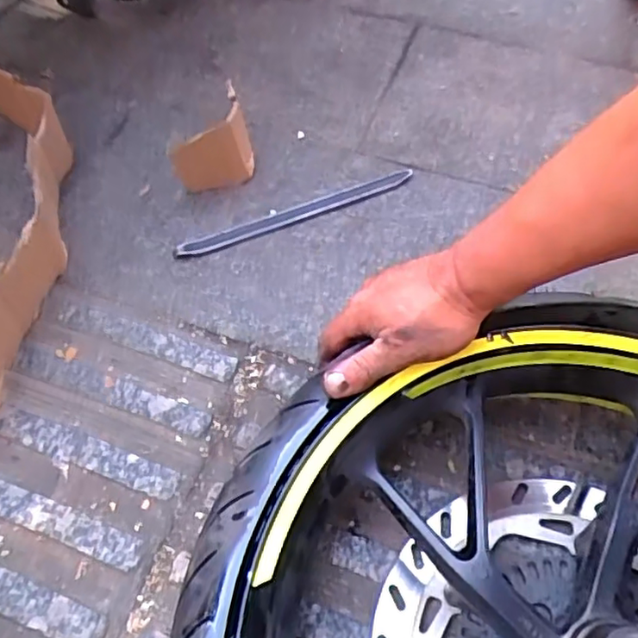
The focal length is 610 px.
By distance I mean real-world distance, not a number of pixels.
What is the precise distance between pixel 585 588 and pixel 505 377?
156 mm

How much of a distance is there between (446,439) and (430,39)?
641 mm

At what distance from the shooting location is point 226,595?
371 mm

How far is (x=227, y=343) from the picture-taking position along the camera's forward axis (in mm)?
607

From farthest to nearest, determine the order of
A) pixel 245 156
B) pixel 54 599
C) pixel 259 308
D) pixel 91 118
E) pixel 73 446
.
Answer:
pixel 91 118, pixel 245 156, pixel 259 308, pixel 73 446, pixel 54 599

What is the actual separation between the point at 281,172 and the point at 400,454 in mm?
378

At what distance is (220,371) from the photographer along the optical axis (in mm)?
589

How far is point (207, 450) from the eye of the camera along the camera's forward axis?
54.6 cm

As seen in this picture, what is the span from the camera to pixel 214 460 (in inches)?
21.25

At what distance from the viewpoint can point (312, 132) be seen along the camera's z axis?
788mm

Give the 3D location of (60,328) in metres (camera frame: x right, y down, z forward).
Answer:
(-0.260, 0.009, 0.616)

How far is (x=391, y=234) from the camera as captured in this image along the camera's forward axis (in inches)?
27.29

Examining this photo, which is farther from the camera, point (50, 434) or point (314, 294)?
point (314, 294)

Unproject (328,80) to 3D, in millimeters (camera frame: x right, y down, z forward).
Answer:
(14, -336, 862)

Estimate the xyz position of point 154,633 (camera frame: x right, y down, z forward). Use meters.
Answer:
(-0.125, 0.239, 0.465)

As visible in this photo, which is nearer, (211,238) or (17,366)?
(17,366)

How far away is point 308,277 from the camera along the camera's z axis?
25.82 inches

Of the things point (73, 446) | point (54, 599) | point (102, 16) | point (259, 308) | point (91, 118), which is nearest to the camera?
point (54, 599)

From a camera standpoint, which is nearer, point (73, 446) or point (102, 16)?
point (73, 446)

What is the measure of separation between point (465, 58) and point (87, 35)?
0.57 meters

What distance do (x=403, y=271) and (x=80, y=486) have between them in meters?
0.33

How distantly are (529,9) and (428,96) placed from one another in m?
0.29

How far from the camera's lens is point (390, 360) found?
43.0cm
